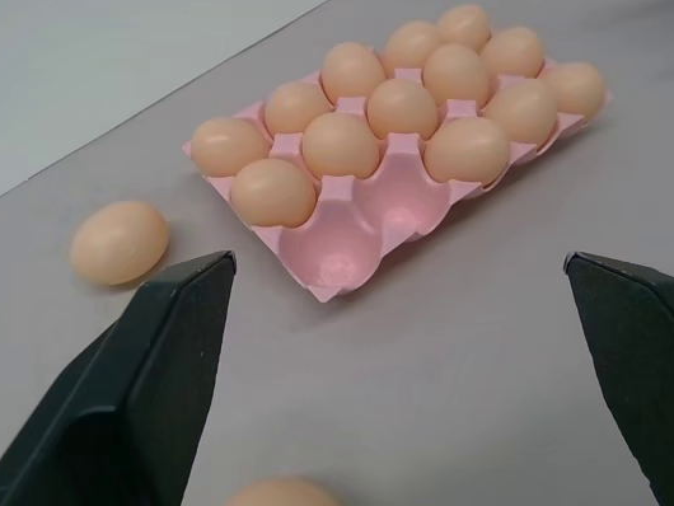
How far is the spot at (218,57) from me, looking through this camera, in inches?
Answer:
15.0 in
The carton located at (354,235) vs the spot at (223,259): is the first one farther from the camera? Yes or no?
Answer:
yes
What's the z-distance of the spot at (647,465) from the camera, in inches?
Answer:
3.0 in
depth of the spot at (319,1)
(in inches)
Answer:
16.9 in
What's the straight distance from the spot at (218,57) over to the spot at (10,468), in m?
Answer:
0.371 m
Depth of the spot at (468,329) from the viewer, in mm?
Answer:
229 mm
